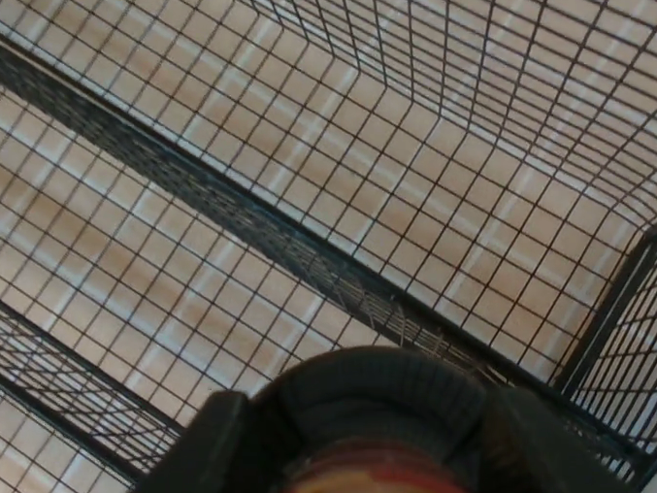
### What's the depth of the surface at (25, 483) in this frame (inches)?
About 15 in

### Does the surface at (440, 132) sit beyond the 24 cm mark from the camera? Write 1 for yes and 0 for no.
1

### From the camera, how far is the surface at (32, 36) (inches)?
About 17 in

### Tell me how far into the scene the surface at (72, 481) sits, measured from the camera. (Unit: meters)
About 0.39 m

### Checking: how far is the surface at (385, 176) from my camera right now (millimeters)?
About 396 mm

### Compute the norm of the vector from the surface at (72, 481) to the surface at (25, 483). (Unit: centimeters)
About 2 cm

